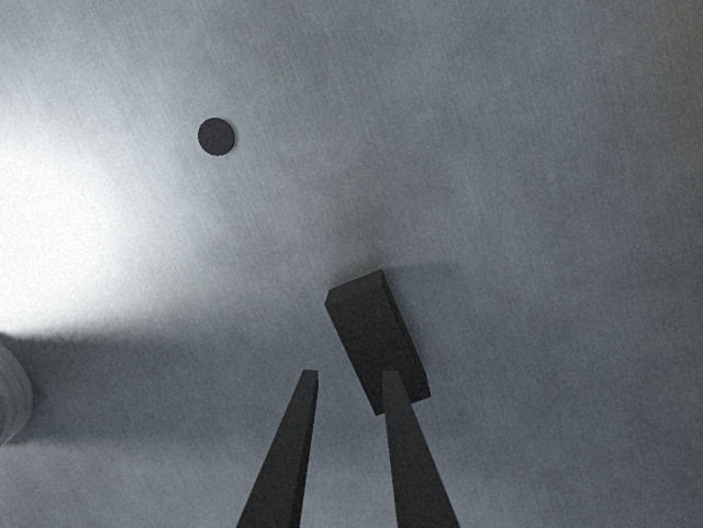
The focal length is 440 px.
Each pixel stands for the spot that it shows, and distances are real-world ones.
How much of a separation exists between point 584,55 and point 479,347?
0.584ft

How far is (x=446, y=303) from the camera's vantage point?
27.9 centimetres

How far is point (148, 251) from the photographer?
281 millimetres

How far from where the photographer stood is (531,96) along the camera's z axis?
0.811 ft

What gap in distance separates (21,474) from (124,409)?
103 millimetres

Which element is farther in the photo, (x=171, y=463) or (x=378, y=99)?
(x=171, y=463)

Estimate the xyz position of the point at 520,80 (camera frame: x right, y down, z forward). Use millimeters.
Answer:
(94, -101, 245)

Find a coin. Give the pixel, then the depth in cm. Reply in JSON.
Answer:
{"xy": [215, 136], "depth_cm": 26.0}

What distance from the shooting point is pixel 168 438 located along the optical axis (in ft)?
1.031

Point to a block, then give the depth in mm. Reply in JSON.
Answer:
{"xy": [376, 337], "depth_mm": 255}

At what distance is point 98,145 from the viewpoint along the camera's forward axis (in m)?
0.266

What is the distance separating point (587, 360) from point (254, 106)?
25.9 centimetres

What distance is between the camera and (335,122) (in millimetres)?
256

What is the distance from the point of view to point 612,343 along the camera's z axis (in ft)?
0.918

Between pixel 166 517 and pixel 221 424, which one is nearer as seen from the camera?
pixel 221 424

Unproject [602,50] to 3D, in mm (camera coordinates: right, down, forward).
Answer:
(136, -116, 240)

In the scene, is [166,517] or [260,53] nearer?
[260,53]

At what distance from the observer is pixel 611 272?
26.9 cm

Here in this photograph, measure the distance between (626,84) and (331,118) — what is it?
0.538 feet
